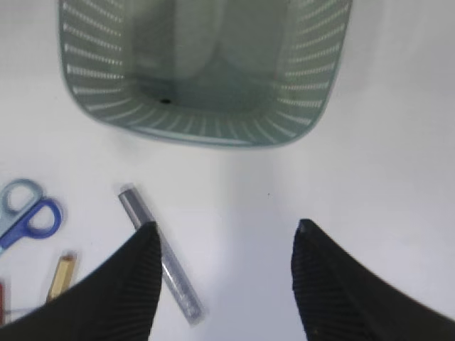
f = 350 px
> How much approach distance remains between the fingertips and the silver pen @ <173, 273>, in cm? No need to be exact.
13 cm
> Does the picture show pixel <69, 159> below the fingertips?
No
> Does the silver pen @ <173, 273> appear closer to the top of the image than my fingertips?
No
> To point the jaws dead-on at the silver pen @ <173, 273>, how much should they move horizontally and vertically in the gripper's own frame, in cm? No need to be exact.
4 cm to the left, 13 cm down
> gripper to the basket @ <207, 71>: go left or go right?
Left
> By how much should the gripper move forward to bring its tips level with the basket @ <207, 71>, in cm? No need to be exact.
18 cm
